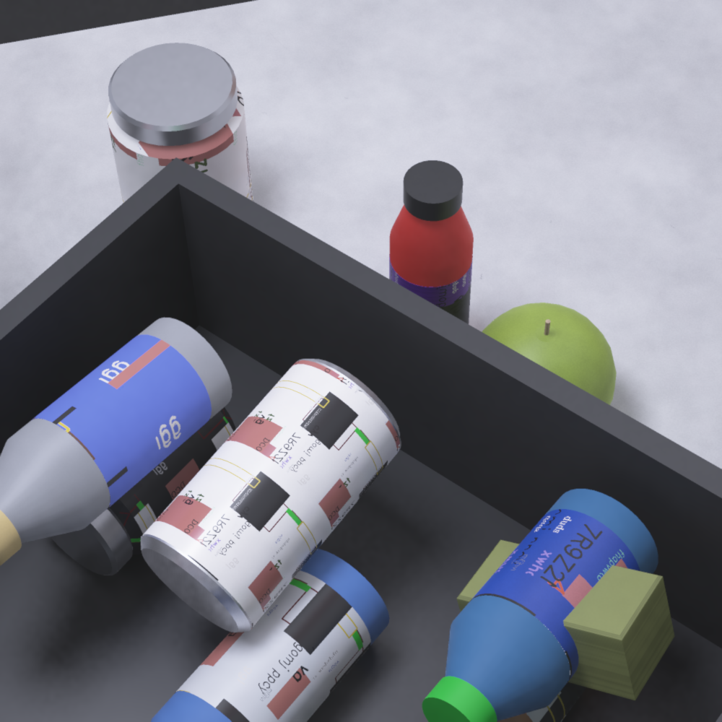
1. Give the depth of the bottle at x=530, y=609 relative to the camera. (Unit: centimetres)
70.5 centimeters
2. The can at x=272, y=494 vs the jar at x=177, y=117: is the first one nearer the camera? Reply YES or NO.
YES
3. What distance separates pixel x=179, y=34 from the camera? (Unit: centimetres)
110.1 centimeters
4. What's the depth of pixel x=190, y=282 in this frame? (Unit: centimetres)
91.1 centimeters
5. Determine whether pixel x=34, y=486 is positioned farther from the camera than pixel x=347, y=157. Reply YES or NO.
NO
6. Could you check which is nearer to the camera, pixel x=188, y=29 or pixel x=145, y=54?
pixel x=145, y=54
